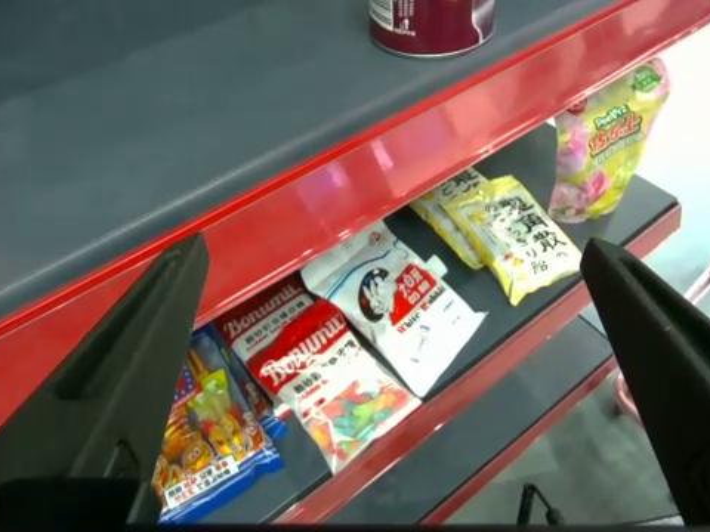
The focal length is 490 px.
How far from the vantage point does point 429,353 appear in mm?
583

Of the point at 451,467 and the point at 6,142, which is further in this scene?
the point at 451,467

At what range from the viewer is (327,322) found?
58.1 centimetres

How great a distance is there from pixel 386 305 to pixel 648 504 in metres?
0.77

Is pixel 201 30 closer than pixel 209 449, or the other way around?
pixel 201 30

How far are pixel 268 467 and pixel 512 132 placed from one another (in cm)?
42.9

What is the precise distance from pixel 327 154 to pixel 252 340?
44.4 centimetres

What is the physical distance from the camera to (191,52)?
0.884 ft

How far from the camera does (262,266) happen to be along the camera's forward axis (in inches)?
8.11

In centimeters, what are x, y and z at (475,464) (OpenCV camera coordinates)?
(22.4, 36.9, 88.1)

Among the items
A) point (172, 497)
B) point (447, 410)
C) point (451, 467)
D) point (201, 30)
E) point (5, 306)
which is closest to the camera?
point (5, 306)

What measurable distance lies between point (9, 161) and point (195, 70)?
9.9 centimetres

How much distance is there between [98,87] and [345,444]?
42.2 cm

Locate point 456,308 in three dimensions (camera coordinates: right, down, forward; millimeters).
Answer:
(130, 54, 611)

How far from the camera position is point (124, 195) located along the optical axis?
19.9 cm

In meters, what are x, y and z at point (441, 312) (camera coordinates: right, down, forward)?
(0.110, 0.059, 0.603)

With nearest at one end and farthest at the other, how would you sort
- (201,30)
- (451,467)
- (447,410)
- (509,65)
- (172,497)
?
1. (509,65)
2. (201,30)
3. (172,497)
4. (447,410)
5. (451,467)

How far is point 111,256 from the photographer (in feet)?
0.61

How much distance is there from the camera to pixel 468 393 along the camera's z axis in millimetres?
594

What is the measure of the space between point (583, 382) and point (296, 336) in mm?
675

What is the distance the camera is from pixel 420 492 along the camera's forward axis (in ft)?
2.83

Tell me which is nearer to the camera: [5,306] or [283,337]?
[5,306]

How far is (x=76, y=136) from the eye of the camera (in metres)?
0.23
